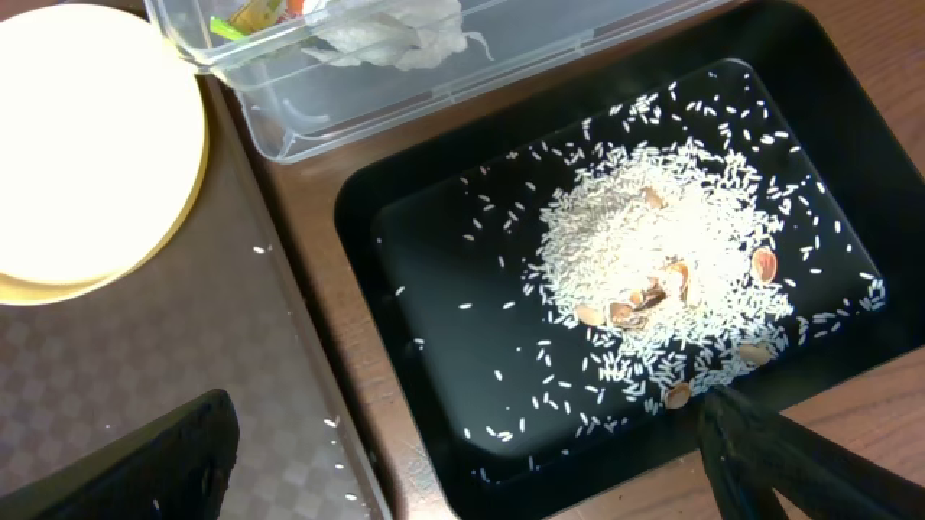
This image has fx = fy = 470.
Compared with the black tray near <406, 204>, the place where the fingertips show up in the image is lower.
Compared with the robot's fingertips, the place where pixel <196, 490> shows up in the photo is lower.
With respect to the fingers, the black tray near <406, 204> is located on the left.
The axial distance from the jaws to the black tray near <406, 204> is 19 centimeters.
